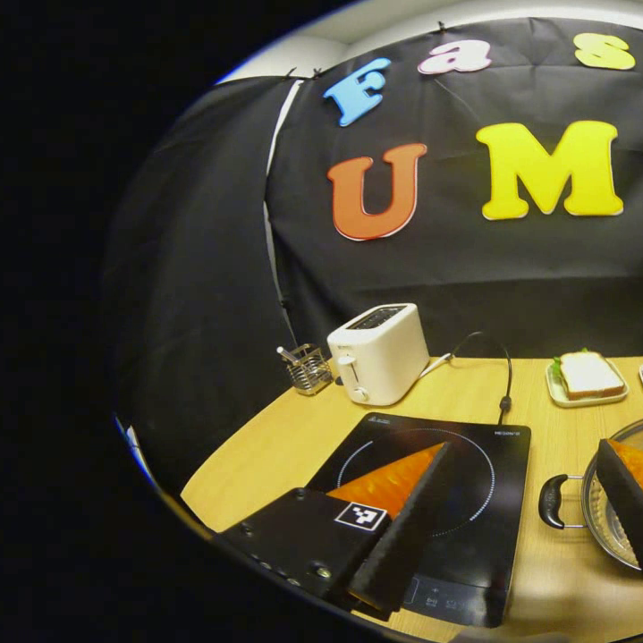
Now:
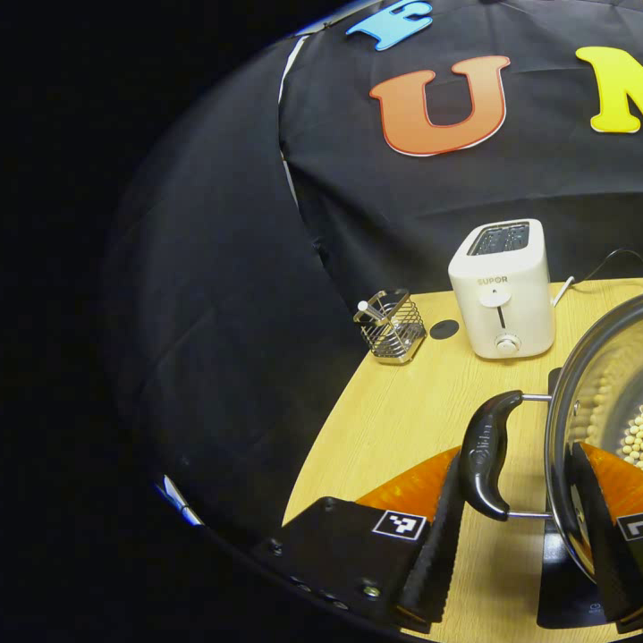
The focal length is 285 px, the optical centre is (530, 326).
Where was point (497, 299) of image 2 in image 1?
[346, 360]
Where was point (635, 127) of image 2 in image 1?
[523, 211]
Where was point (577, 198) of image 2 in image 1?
[466, 284]
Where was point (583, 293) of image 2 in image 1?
[453, 368]
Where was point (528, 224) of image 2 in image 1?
[403, 308]
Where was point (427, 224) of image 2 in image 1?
[356, 298]
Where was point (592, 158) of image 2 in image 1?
[482, 247]
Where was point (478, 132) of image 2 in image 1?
[394, 223]
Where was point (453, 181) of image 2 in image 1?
[376, 265]
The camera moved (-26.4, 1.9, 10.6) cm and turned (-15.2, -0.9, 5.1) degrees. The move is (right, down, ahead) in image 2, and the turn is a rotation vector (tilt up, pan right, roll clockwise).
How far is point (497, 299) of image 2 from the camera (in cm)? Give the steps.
In image 1: (346, 360)
Lens distortion: too large to triangulate
Depth by eye: about 32.4 cm
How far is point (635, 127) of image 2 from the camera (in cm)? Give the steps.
In image 1: (523, 211)
Lens distortion: too large to triangulate
Depth by eye: about 43.9 cm
